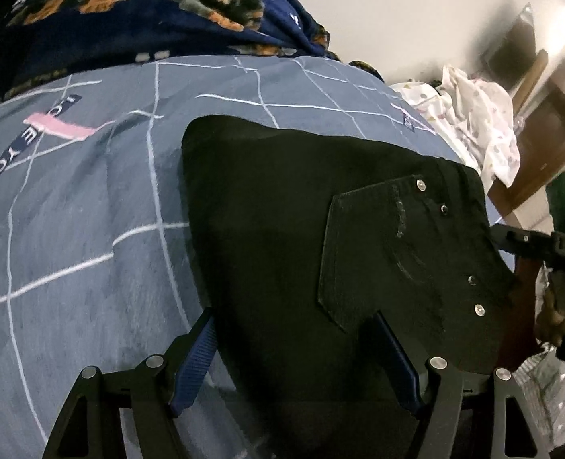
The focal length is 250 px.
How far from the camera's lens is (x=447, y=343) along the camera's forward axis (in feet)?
0.374

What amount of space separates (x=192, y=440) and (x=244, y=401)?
1.39 inches

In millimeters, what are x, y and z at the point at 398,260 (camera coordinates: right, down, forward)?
(71, 18, 139)

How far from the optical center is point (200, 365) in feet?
0.267

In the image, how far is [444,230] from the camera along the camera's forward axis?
0.165m

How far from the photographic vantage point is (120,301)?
10.7cm

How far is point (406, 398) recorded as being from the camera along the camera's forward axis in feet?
0.192

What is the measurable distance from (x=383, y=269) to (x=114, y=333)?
15.2 centimetres

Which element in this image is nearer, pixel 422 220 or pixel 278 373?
pixel 278 373

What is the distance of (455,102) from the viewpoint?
0.735 meters

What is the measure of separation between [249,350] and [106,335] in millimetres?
77

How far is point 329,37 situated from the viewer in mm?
510

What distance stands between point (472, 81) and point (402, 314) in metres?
1.241

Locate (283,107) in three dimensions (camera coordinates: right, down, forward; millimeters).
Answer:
(0, -141, 260)

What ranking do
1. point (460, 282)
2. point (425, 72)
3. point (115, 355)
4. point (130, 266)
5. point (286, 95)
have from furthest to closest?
point (425, 72) → point (286, 95) → point (460, 282) → point (130, 266) → point (115, 355)

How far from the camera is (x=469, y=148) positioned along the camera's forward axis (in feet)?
2.360

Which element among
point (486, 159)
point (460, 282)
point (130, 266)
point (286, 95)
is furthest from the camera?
point (486, 159)

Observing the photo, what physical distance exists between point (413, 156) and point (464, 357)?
161 millimetres

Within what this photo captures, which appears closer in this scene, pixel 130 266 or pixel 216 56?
pixel 130 266

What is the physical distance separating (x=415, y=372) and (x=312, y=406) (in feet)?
0.172

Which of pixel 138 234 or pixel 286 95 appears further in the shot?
pixel 286 95

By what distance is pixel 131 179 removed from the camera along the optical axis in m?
0.145

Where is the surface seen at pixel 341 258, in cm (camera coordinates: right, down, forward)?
(3.1, 1.5, 12.5)
